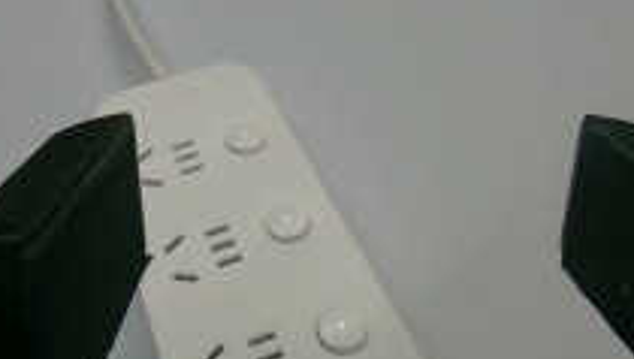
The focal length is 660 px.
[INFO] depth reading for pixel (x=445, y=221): 25.4 cm
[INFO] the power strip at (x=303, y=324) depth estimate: 18.8 cm
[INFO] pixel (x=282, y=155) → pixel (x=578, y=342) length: 11.8 cm
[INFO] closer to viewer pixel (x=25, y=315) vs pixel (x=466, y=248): pixel (x=25, y=315)
